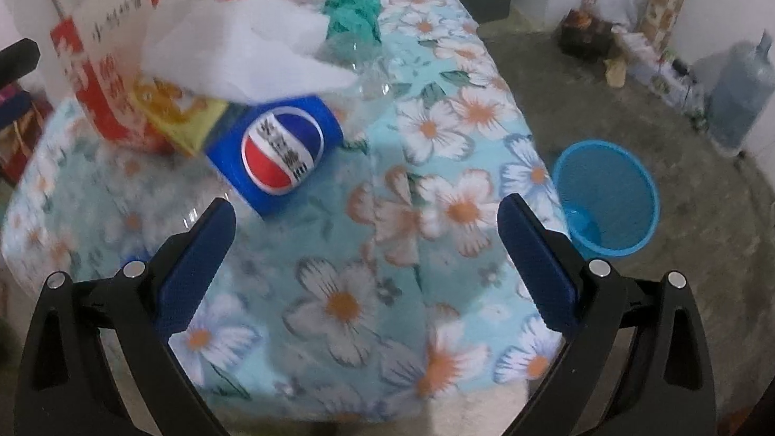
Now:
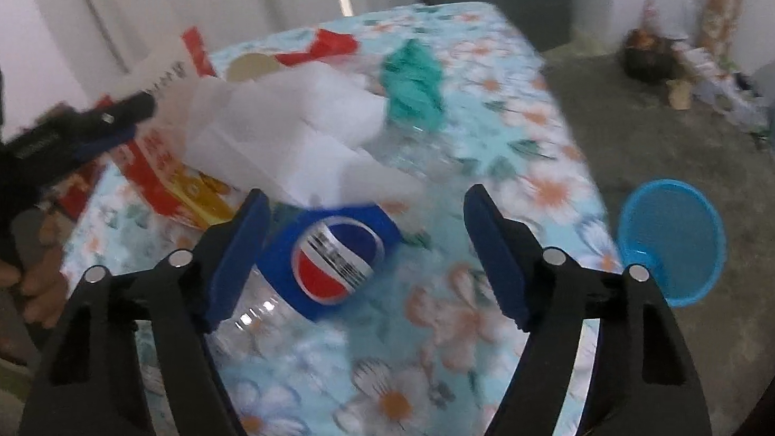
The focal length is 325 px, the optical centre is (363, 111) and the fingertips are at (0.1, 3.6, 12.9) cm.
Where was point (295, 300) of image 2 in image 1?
[244, 187]
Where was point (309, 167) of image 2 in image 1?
[258, 69]
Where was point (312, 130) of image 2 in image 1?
[261, 39]
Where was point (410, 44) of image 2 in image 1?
out of view
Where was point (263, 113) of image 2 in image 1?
[218, 25]
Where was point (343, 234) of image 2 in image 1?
[288, 123]
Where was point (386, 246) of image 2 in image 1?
[326, 142]
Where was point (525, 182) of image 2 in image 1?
[455, 103]
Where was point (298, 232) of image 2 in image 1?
[247, 122]
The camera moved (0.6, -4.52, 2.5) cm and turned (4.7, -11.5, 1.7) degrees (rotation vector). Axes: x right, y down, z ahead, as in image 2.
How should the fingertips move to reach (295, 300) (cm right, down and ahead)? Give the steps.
Same point in image 1: (244, 187)
Lens distortion: too large to triangulate
Estimated depth ≈ 15.5 cm
Right of the camera ≈ -3.7 cm
Down from the camera ≈ 10.4 cm
Offset = (right, down, depth) - fingertips = (-3.7, 10.4, 15.5) - (0.1, 3.6, 12.9) = (-3.8, 6.8, 2.6) cm
Would closing now pinch that exact spot? no
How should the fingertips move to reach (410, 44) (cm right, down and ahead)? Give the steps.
Same point in image 1: out of view, so can't triangulate
Estimated depth ≈ 33.3 cm
Right of the camera ≈ 4.9 cm
Down from the camera ≈ -7.0 cm
Offset = (right, down, depth) - fingertips = (4.9, -7.0, 33.3) - (0.1, 3.6, 12.9) = (4.8, -10.6, 20.4) cm
Would closing now pinch that exact spot? no
